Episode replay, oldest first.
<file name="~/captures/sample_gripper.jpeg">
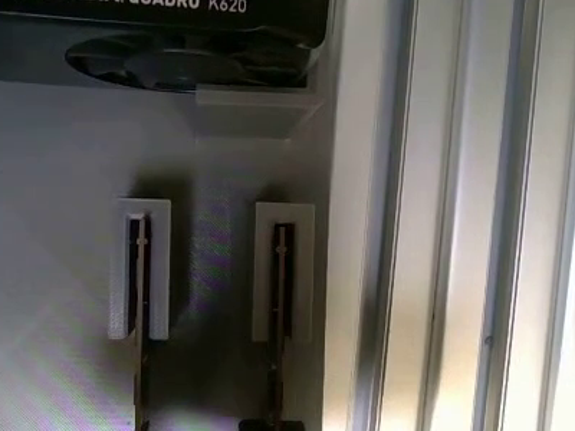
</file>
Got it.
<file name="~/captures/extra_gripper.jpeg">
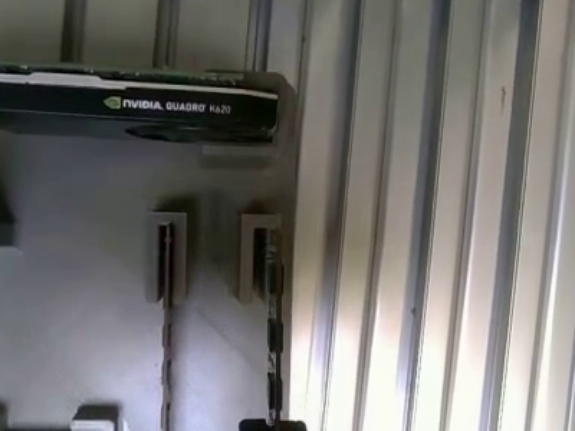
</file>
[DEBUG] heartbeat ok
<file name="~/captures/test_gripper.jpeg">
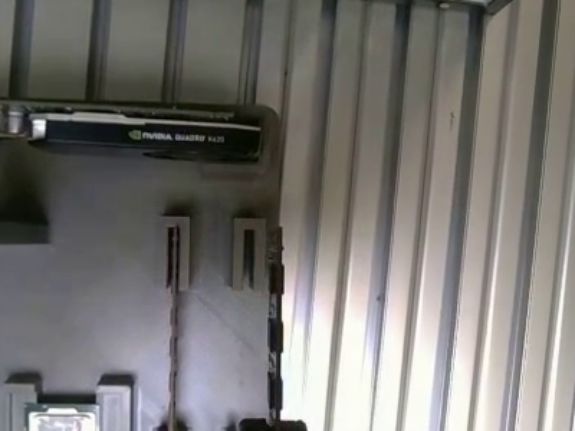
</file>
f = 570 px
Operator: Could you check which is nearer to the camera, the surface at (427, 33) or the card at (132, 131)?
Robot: The card at (132, 131).
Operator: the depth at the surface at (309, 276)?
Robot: 29.9 centimeters.
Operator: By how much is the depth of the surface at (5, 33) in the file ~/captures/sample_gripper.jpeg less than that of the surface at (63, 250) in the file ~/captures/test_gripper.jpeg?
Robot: 17.8 centimeters.
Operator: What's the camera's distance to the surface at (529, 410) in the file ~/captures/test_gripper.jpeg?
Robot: 31.7 centimeters.
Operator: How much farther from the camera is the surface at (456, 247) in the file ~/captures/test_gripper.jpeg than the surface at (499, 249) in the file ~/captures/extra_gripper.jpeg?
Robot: 5.3 centimeters.
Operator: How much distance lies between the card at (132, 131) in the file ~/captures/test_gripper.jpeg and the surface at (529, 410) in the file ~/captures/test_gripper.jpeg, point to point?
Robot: 25.9 centimeters.
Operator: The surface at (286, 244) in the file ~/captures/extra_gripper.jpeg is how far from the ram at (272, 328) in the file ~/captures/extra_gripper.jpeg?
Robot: 4.2 centimeters.
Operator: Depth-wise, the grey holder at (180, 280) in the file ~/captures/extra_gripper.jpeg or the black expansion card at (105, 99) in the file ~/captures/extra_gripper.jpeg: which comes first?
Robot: The black expansion card.
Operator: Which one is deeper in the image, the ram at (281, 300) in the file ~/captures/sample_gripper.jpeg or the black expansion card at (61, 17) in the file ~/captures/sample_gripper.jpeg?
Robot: The ram.
